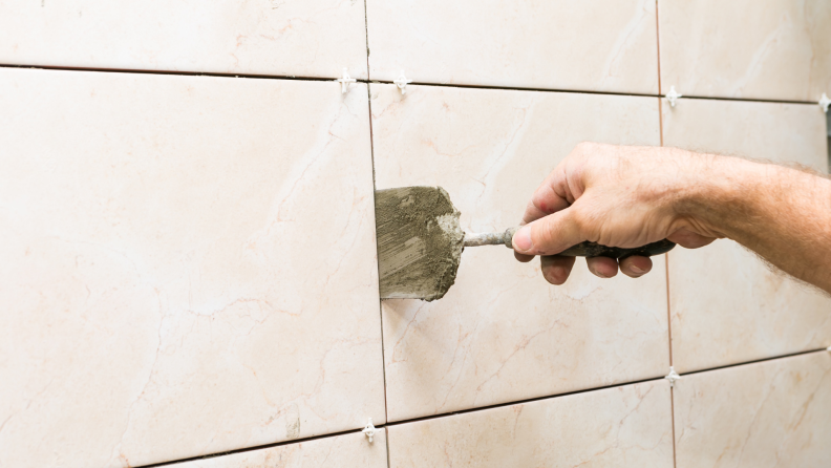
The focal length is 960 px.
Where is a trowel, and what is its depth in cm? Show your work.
Position in the image: (443, 241)
Edges: (378, 239), (672, 248)
Size in pixels = sqrt((672 - 378)^2 + (248 - 239)^2) = 294 px
Physical size ≈ 21.7 cm
Depth = focal length * physical size / size in pixels = 960 * 21.7 / 294 = 70.9 cm
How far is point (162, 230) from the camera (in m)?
0.697
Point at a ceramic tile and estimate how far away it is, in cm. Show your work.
Position in the image: (490, 283)
Edges: (484, 91), (531, 397)
Size in pixels = sqrt((531 - 484)^2 + (397 - 91)^2) = 310 px
Physical size ≈ 25.9 cm
Depth = focal length * physical size / size in pixels = 960 * 25.9 / 310 = 80.2 cm
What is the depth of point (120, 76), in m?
0.689
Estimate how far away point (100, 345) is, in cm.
68.1
